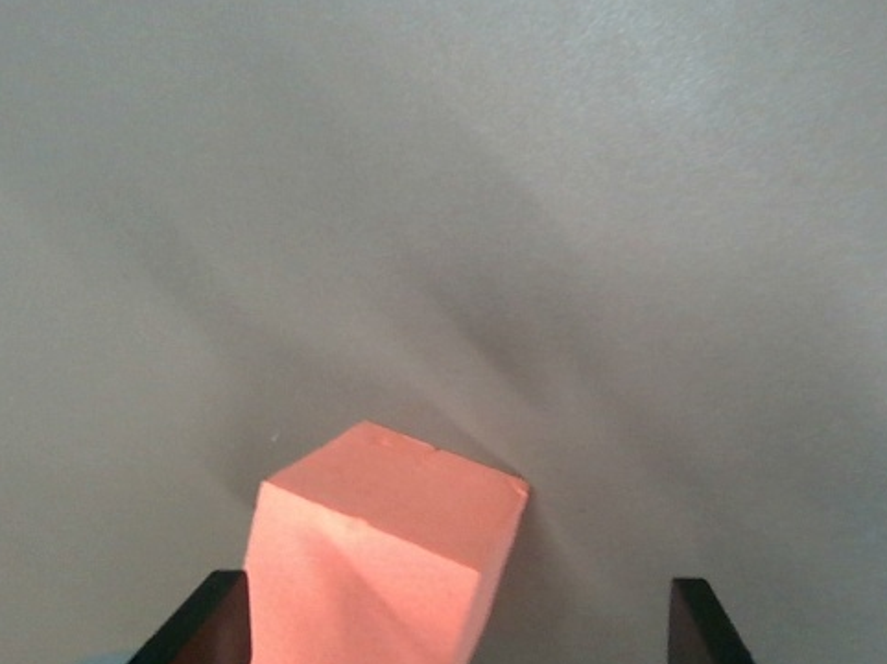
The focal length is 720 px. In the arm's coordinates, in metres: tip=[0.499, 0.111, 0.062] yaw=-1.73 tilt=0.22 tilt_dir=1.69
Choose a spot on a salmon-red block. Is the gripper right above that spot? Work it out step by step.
Salmon-red block: at (380, 602)
Where the gripper would land: (471, 594)
Gap right in the image: about -0.023 m
Gap up in the image: about -0.004 m
Image right, in the arm's axes = (cos(yaw), sin(yaw)) = (cos(-1.73), sin(-1.73)) = (-0.159, -0.987)
Image up, in the arm's axes = (-sin(yaw), cos(yaw)) = (0.987, -0.159)
Move = gap right * image right + gap up * image up = -0.023 * (-0.159, -0.987) + (-0.004) * (0.987, -0.159) = (0.000, 0.023) m
Target = tip + move = (0.499, 0.111) + (0.000, 0.023) = (0.499, 0.134) m
Distance to move = sqrt(0.000^2 + 0.023^2) = 0.023 m
Lined up (within 0.02 m)? 0.023 >= 0.02, so no
